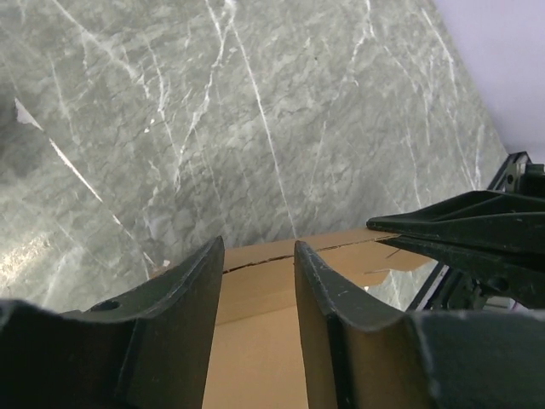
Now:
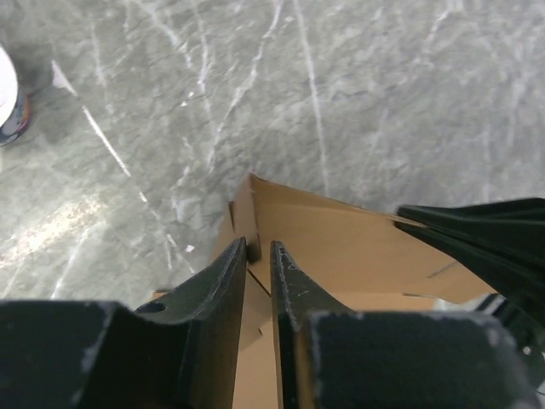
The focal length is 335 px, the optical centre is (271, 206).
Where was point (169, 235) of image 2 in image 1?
[145, 253]
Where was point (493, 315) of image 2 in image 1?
[436, 291]
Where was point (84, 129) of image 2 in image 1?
[53, 160]
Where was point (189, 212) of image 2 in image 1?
[162, 229]
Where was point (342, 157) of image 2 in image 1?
[293, 166]
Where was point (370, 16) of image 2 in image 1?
[302, 44]
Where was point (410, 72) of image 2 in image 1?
[340, 89]
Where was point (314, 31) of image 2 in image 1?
[256, 59]
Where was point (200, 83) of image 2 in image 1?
[160, 110]
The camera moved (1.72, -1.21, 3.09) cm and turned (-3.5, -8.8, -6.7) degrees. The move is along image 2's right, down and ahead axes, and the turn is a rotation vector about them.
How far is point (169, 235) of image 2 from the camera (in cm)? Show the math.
Match in image 1: (145, 253)
Lens distortion: small
Corrected for the turn = (145, 253) rotated by (3.5, 8.8, 6.7) degrees = (198, 219)
Parallax in x = 198 - 169 = 29 px
Pixels from centre = 198 - 271 = -73 px
Depth = (focal length · move right - pixels from centre · move ahead) / parallax = (335 · 1.72 - (-73) · 3.09) / 29 = (576.2 - (-225.57)) / 29 = 801.77 / 29 = 27.6 cm
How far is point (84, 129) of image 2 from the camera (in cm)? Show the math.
Match in image 1: (53, 160)
Lens distortion: small
Corrected for the turn = (53, 160) rotated by (3.5, 8.8, 6.7) degrees = (125, 123)
Parallax in x = 125 - 84 = 41 px
Pixels from centre = 125 - 271 = -146 px
Depth = (focal length · move right - pixels from centre · move ahead) / parallax = (335 · 1.72 - (-146) · 3.09) / 41 = (576.2 - (-451.14)) / 41 = 1027.34 / 41 = 25.1 cm
